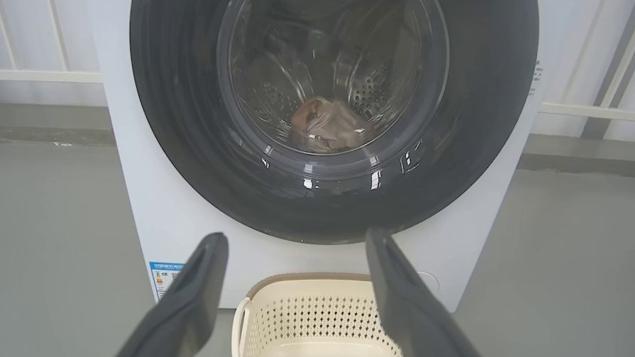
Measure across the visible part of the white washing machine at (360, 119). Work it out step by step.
Real size: about 56.4 cm
Edges: (111, 119), (532, 119)
Size in pixels = 532 - 111 = 421 px
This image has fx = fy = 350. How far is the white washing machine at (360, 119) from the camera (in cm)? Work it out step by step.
Distance from the camera = focal length * real size / size in pixels = 350 * 56.4 / 421 = 46.9 cm
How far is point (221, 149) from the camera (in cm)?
46.5
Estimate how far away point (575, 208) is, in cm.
104.6
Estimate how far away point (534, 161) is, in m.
1.251
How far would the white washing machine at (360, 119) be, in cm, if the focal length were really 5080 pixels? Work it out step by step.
Distance from the camera = focal length * real size / size in pixels = 5080 * 56.4 / 421 = 680.6 cm
